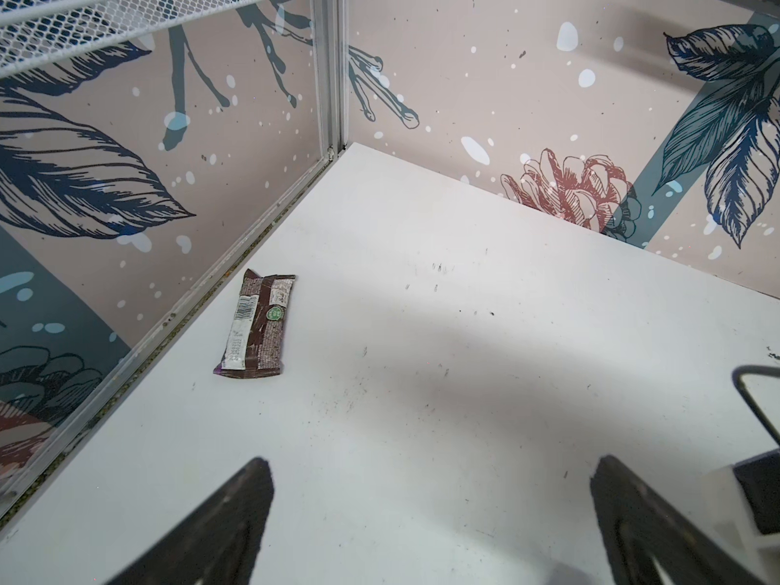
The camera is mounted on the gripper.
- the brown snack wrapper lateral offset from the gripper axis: left 18.9 cm
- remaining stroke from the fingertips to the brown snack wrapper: 23.9 cm
